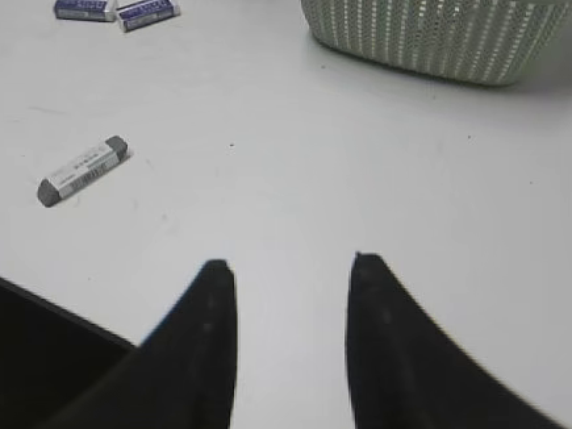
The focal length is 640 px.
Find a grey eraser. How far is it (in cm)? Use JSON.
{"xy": [82, 171], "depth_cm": 42.6}
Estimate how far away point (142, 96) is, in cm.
47.2
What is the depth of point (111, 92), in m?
0.47
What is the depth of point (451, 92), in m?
0.47
